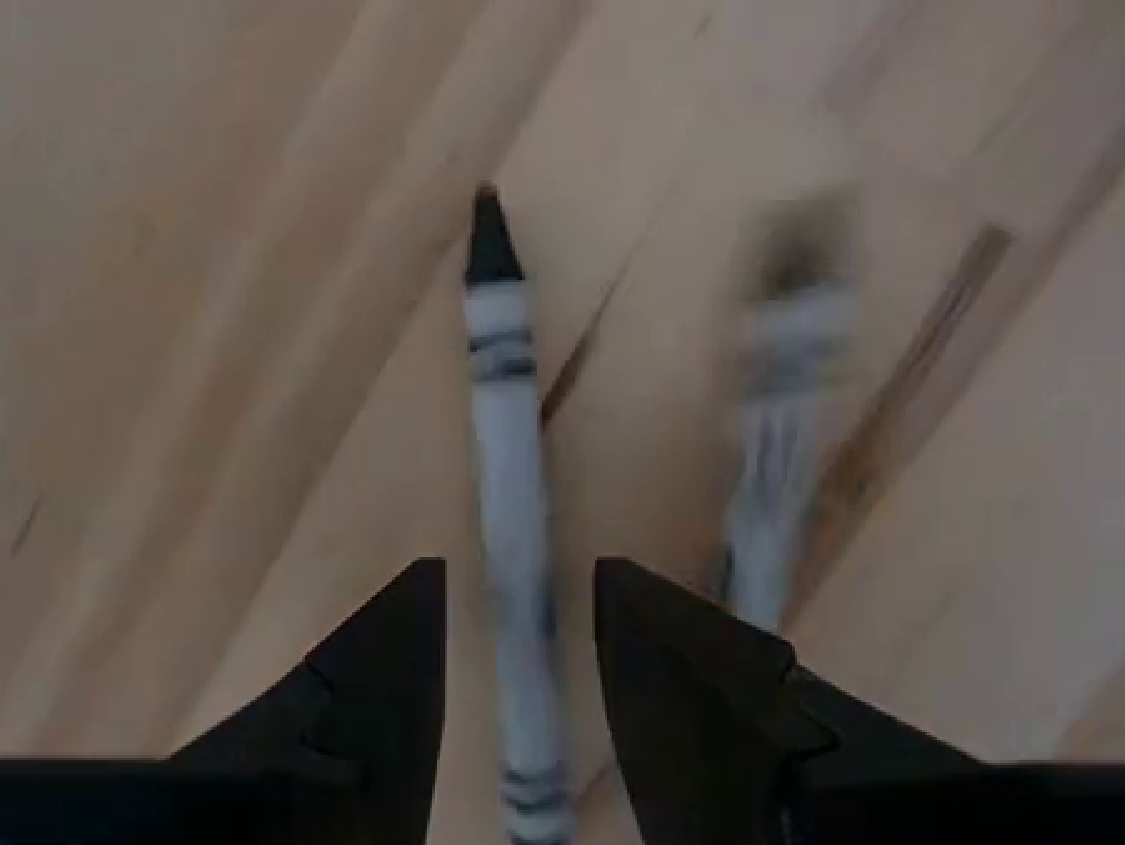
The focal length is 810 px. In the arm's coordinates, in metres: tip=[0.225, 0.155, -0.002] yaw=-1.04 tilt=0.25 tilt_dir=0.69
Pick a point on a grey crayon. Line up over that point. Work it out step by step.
Grey crayon: pixel (511, 501)
Going straight down, the gripper lands at: (536, 591)
Error right in the image: about -0.003 m
Error up in the image: about 0.012 m
Image right, in the arm's axes = (cos(yaw), sin(yaw)) = (cos(-1.04), sin(-1.04)) = (0.506, -0.862)
Image up, in the arm's axes = (-sin(yaw), cos(yaw)) = (0.862, 0.506)
Move = error right * image right + error up * image up = -0.003 * (0.506, -0.862) + 0.012 * (0.862, 0.506) = (0.009, 0.009) m
New position = tip + move = (0.225, 0.155) + (0.009, 0.009) = (0.234, 0.164) m
Distance to move = sqrt(0.009^2 + 0.009^2) = 0.013 m
Already lined up (within 0.02 m)? 0.013 < 0.02, so yes
